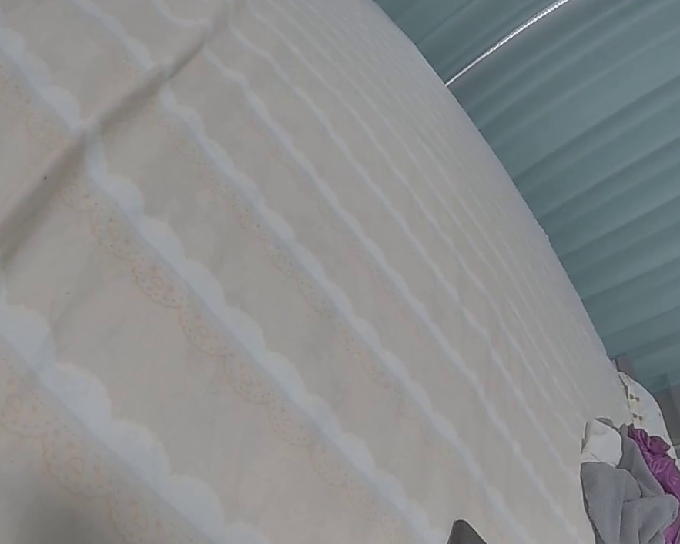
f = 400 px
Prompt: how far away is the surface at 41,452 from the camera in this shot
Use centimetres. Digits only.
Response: 9.8

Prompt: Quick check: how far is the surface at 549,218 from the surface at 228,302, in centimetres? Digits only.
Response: 157.1

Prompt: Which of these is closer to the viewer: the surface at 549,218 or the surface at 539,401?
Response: surface at 539,401

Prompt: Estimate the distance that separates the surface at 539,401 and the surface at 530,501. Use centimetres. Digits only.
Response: 15.7

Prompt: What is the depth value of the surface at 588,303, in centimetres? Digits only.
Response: 152.7

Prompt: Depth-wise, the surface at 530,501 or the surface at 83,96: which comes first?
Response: surface at 83,96

